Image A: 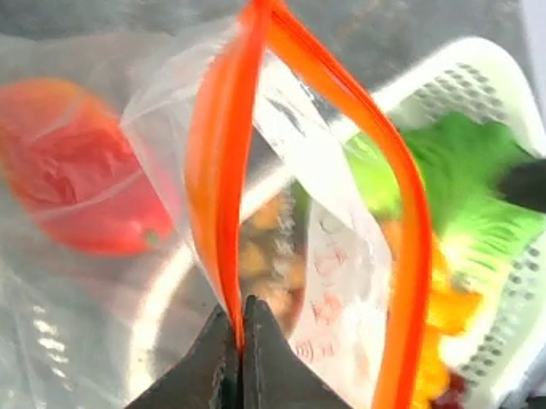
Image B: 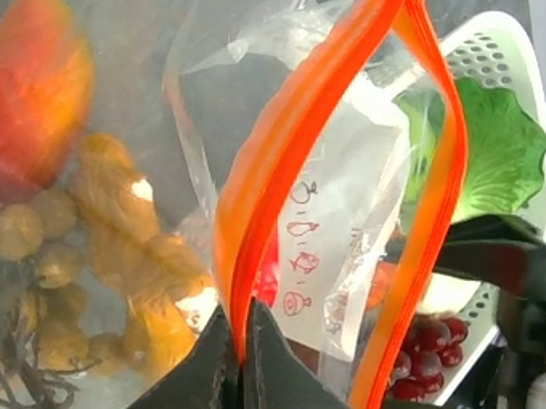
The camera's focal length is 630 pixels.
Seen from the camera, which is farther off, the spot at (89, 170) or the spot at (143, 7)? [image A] The spot at (143, 7)
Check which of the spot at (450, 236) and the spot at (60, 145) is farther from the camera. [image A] The spot at (450, 236)
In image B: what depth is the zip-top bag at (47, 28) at 30.6 centimetres
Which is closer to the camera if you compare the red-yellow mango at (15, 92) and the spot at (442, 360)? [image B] The red-yellow mango at (15, 92)
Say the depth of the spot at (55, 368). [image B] 26.0 centimetres
